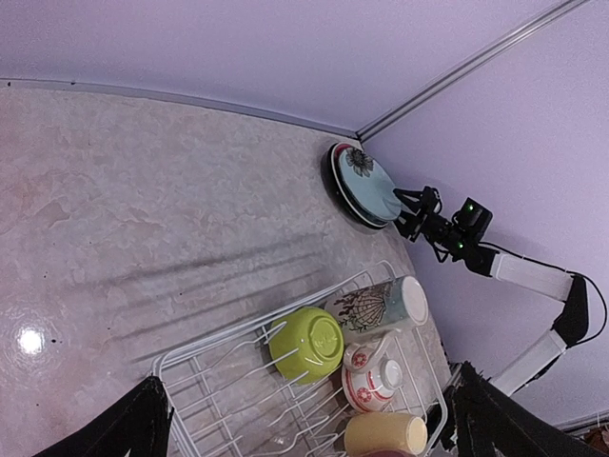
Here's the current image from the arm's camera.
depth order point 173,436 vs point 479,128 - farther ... point 479,128
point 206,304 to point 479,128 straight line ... 773 mm
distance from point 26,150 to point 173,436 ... 375 mm
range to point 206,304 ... 409 mm
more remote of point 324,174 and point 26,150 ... point 324,174
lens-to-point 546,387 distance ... 672 mm
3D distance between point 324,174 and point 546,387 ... 818 mm
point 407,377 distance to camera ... 642 mm
